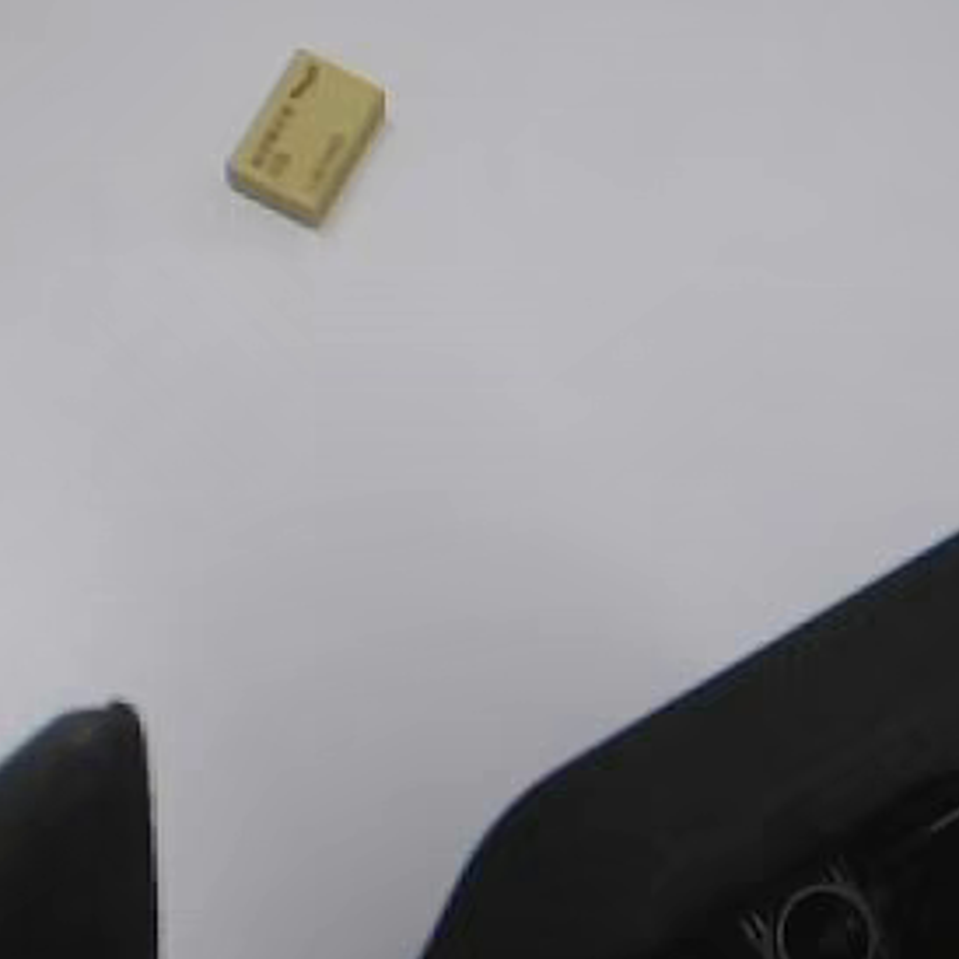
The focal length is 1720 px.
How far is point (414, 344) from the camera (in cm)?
32.9
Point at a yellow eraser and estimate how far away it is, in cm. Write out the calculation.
Pixel: (295, 162)
Edges: (269, 204), (348, 72)
Size in pixels = sqrt((348 - 269)**2 + (204 - 72)**2) = 154 px
Real size ~ 3.0 cm
Depth = focal length * real size / size in pixels = 1720 * 3.0 / 154 = 33.5 cm
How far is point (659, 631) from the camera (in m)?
0.315
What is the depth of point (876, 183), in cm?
34.7
